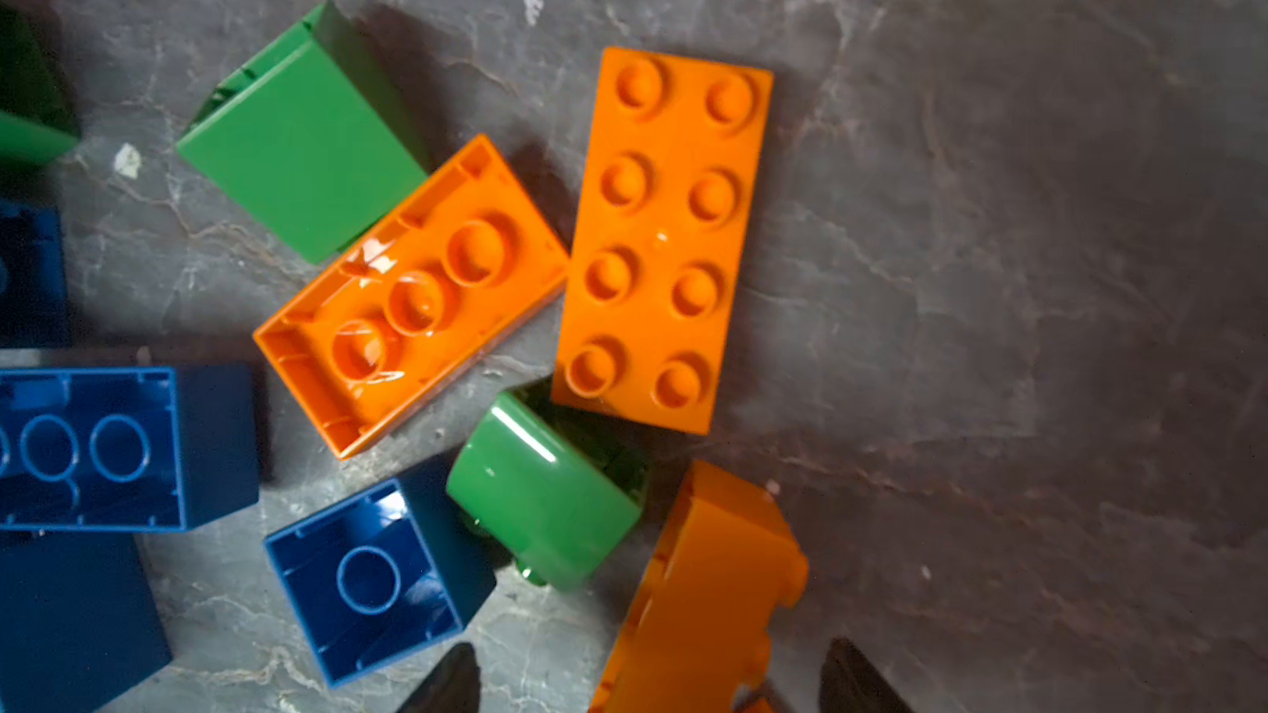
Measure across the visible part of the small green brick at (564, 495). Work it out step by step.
Real span ≈ 3.2 cm
Opposite edges: (481, 420), (618, 544)
Span in pixels = √((618 − 481)² + (544 − 420)²) = 185 px
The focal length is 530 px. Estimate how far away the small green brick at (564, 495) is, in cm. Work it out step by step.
Distance from the camera = focal length × real span ÷ span in pixels = 530 × 3.2 ÷ 185 = 9.2 cm
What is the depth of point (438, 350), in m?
0.116
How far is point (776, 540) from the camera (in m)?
0.090
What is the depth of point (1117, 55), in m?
0.108
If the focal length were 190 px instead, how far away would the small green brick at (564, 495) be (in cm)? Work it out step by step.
Distance from the camera = focal length × real span ÷ span in pixels = 190 × 3.2 ÷ 185 = 3.3 cm
